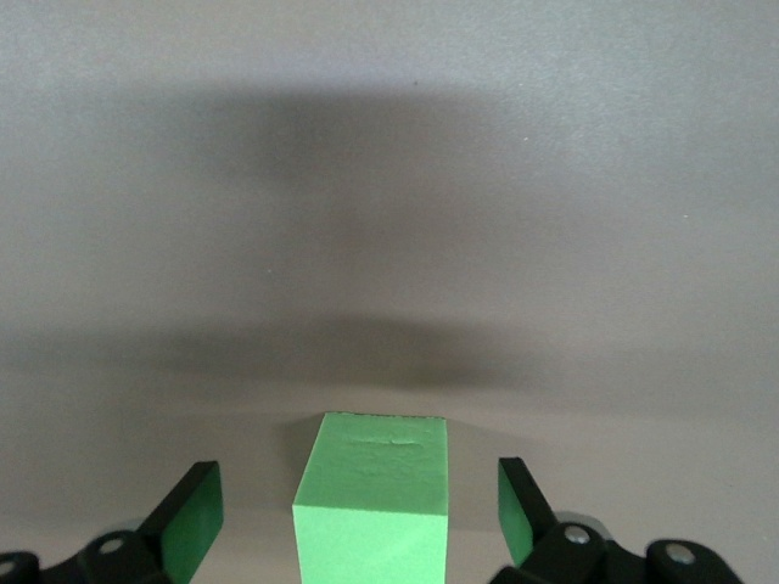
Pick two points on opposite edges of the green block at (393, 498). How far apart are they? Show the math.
True size ≈ 6.1 cm
Opposite edges: (295, 498), (448, 498)
Apparent size = 448 − 295 = 153 px
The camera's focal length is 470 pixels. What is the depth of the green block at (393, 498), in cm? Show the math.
Distance = focal length × true size / apparent size = 470 × 6.1 / 153 = 18.7 cm
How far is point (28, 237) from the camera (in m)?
0.211
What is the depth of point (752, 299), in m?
0.191
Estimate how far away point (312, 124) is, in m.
0.181
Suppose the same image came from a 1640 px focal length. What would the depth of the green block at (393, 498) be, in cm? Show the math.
Distance = focal length × true size / apparent size = 1640 × 6.1 / 153 = 65.4 cm
